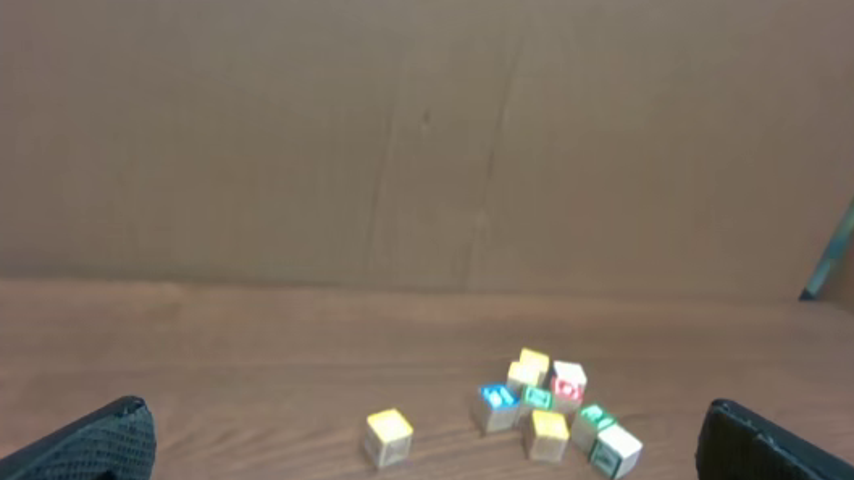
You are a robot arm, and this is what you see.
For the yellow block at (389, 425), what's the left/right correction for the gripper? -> 0.9 inches to the left
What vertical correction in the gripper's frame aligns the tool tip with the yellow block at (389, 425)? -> 10.3 inches down
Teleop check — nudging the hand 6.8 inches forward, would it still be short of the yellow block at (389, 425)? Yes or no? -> Yes
